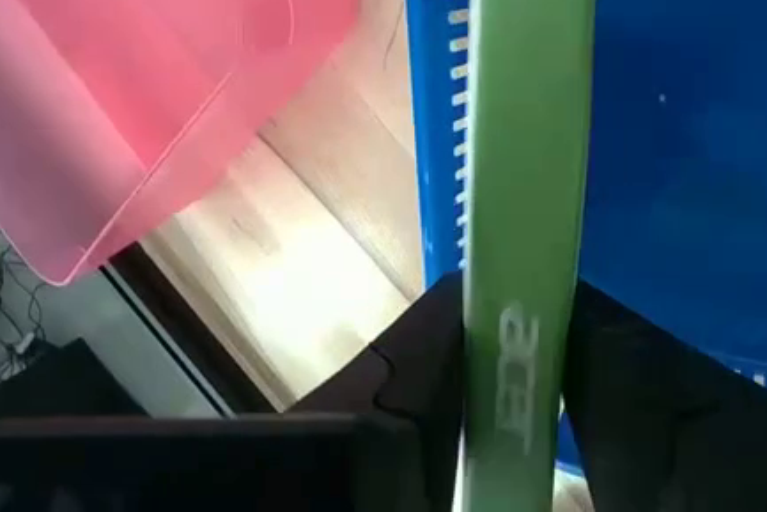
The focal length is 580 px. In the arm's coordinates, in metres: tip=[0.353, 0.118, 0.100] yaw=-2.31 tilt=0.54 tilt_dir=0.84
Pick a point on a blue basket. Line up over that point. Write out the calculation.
Blue basket: at (720, 211)
Where the gripper would land: (637, 173)
Offset right in the picture ≈ 0.026 m
Offset up in the picture ≈ -0.009 m
Picture right, in the arm's axes = (cos(yaw), sin(yaw)) = (cos(-2.31), sin(-2.31)) = (-0.674, -0.739)
Picture up, in the arm's axes = (-sin(yaw), cos(yaw)) = (0.739, -0.674)
Move = offset right × picture right + offset up × picture up = 0.026 × (-0.674, -0.739) + (-0.009) × (0.739, -0.674) = (-0.024, -0.013) m
Target = tip + move = (0.353, 0.118) + (-0.024, -0.013) = (0.329, 0.105) m
Distance to move = √((-0.024)² + (-0.013)²) = 0.027 m
Already lined up (within 0.02 m)? 0.027 ≥ 0.02, so no
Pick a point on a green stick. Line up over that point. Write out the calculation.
Green stick: at (528, 178)
Where the gripper would land: (637, 173)
Offset right in the picture ≈ 0.011 m (as if seen from straight overhead; perspective puts the point's pixel left of the landing spot)
Offset up in the picture ≈ 0.032 m
Picture right, in the arm's axes = (cos(yaw), sin(yaw)) = (cos(-2.31), sin(-2.31)) = (-0.674, -0.739)
Picture up, in the arm's axes = (-sin(yaw), cos(yaw)) = (0.739, -0.674)
Move = offset right × picture right + offset up × picture up = 0.011 × (-0.674, -0.739) + 0.032 × (0.739, -0.674) = (0.016, -0.030) m
Target = tip + move = (0.353, 0.118) + (0.016, -0.030) = (0.369, 0.088) m
Distance to move = √(0.016² + (-0.030)²) = 0.034 m
Already lined up (within 0.02 m)? 0.034 ≥ 0.02, so no
